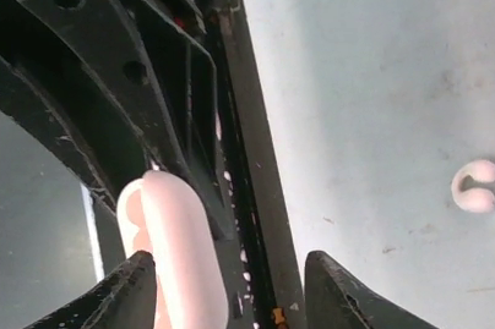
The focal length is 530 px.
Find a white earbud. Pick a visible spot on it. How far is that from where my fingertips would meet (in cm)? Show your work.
Where the fingertips would meet: at (228, 262), depth ≈ 14.9 cm
White earbud: at (473, 198), depth ≈ 27.1 cm
Forward = object depth - fingertip depth = 27.1 - 14.9 = 12.2 cm
Right of the fingertips ≈ 12.6 cm
Down from the fingertips ≈ -1.8 cm
Distance = √(forward² + right² + down²) = √(12.2² + 12.6² + (-1.8)²) = 17.6 cm
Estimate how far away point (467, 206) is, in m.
0.273
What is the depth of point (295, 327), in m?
0.342
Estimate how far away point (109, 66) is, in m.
0.165
